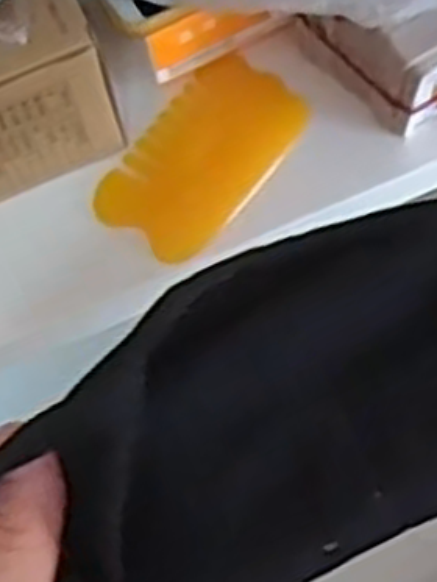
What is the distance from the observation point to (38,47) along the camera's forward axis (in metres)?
0.392

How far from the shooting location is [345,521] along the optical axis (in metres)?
0.303

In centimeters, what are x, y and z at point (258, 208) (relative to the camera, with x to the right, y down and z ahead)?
(1.6, -3.4, 46.5)

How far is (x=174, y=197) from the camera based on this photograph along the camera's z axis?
1.496 ft

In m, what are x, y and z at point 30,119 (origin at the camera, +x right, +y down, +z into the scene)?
(-0.070, -0.064, 0.420)

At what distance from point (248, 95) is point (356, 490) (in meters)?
0.219

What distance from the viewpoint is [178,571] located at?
0.302m

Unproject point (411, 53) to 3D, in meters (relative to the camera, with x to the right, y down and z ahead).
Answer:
(0.072, -0.088, 0.410)

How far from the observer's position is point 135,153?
466 millimetres

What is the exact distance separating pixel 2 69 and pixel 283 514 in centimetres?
18.7

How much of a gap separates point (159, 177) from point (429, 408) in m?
0.187

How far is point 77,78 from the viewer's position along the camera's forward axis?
0.414 metres

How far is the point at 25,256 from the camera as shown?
0.573 m

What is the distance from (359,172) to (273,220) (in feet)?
0.137

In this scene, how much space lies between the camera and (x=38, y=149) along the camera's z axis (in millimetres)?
437

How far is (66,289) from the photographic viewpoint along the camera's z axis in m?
0.587
